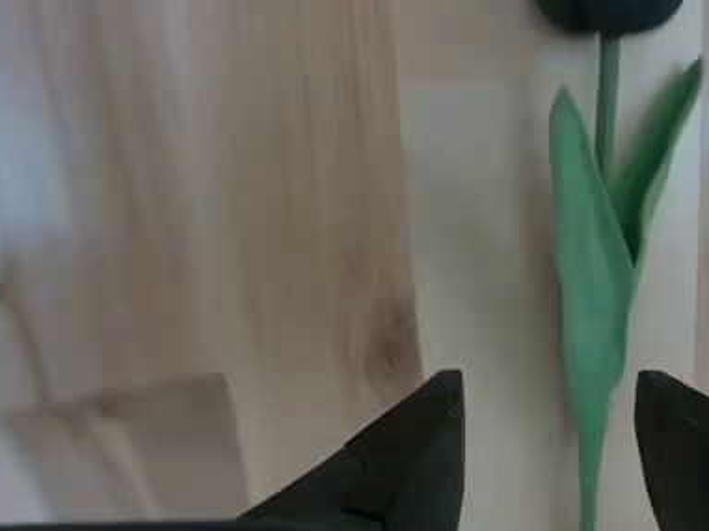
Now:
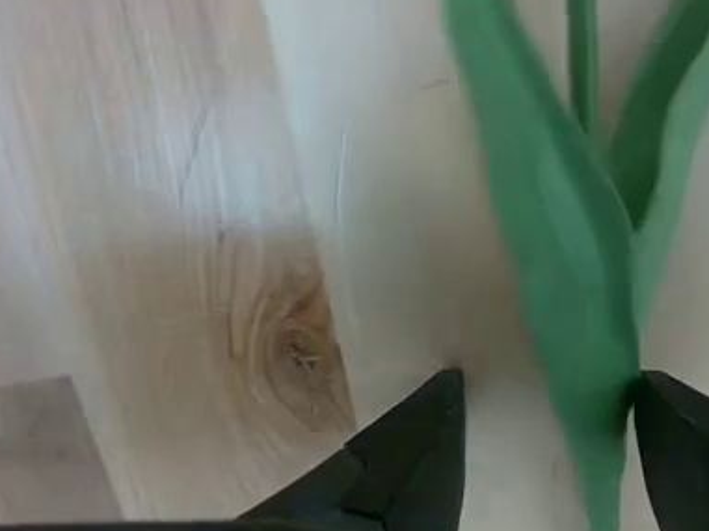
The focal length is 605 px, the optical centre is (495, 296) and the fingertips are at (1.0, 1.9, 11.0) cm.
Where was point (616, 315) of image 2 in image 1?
[616, 331]
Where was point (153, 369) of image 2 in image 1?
[287, 368]
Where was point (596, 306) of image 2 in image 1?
[605, 323]
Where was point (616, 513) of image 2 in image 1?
[599, 457]
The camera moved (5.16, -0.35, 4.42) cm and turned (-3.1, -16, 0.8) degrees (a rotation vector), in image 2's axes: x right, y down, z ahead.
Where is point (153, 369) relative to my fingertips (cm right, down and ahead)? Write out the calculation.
Same point in image 1: (287, 368)
Lens distortion: small
Corrected for the turn = (287, 368) rotated by (3.1, 16, -0.8) degrees = (465, 333)
Disparity in x = 465 - 153 = 312 px
Pixels from centre = 465 - 495 = -30 px
Depth = (focal length * move right - pixels from centre * move ahead) / disparity = (605 * 5.16 - (-30) * 4.42) / 312 = (3121.8 - (-132.6)) / 312 = 3254.4 / 312 = 10.4 cm
Right of the camera = (x - centre x) * depth / focal length = (153 - 495) * 10.4 / 605 = -5.9 cm
Down from the camera = (y - centre y) * depth / focal length = (369 - 296) * 10.4 / 605 = 1.3 cm
From the fingertips = (right, down, depth) - fingertips = (-5.9, 1.3, 10.4) - (1.0, 1.9, 11.0) = (-6.9, -0.6, -0.6) cm
Between the fingers? no
